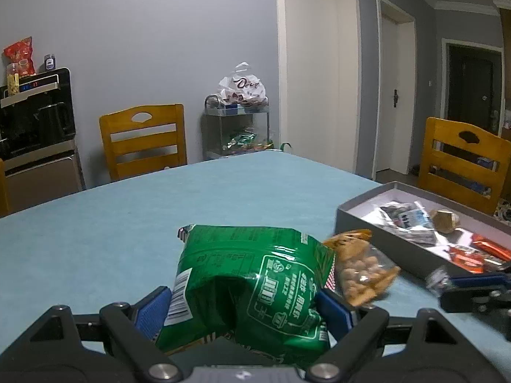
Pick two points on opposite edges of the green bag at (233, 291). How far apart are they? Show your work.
Real size ≈ 7.1 cm
Endpoints: (174, 285), (319, 301)
Size in pixels = sqrt((319 - 174)^2 + (301 - 285)^2) = 146 px
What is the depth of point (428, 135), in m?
0.99
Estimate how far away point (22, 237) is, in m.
0.39
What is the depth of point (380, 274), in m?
0.25
